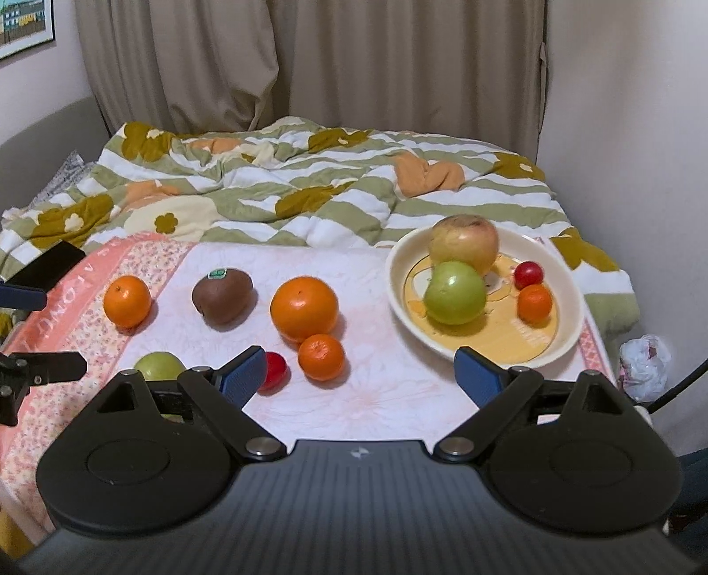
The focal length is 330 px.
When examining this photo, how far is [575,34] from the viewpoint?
71.1 cm

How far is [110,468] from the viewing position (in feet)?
0.129

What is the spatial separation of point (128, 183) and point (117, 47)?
89.7 centimetres

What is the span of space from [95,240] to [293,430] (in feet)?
2.977

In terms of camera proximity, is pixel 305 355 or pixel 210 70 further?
pixel 210 70

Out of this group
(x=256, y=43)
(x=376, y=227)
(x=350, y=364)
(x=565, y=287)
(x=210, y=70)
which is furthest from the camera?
(x=210, y=70)

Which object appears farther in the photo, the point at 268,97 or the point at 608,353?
the point at 268,97

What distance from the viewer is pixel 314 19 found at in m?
1.030

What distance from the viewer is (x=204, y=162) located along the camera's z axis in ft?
3.227

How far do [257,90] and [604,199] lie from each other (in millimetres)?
1301

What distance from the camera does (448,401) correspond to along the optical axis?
238 millimetres

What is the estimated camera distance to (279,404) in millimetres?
241

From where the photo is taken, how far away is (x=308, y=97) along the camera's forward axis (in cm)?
128.8

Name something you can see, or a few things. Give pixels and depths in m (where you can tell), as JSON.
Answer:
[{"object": "yellow-red apple", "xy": [465, 243], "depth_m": 0.291}, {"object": "green apple", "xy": [455, 292], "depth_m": 0.263}, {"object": "cream bowl", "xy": [571, 310], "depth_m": 0.272}, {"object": "red tomato", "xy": [528, 274], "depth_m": 0.307}, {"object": "mandarin", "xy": [534, 303], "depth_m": 0.274}, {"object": "rumpled green-striped flowered quilt", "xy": [310, 186]}]

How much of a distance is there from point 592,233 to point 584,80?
1.681ft

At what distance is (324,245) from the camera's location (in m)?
0.653

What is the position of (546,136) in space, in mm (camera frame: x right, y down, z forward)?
(755, -543, 1091)

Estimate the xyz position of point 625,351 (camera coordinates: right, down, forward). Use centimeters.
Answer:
(60.2, 18.0, 54.8)
